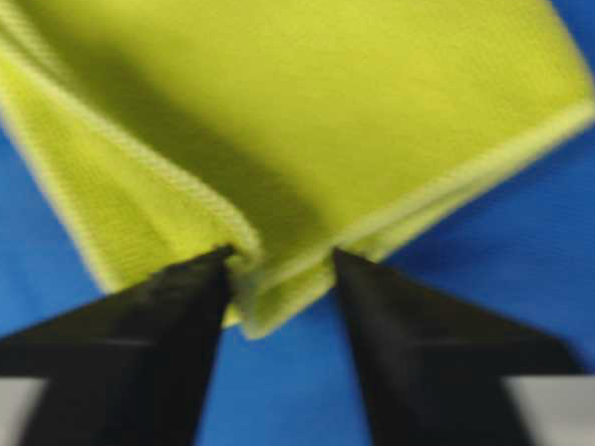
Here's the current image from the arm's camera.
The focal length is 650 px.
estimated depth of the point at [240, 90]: 7.5 inches
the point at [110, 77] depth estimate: 7.4 inches
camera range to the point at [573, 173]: 7.7 inches
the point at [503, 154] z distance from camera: 7.2 inches
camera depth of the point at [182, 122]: 7.4 inches
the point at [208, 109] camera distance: 7.5 inches
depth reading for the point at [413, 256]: 7.9 inches
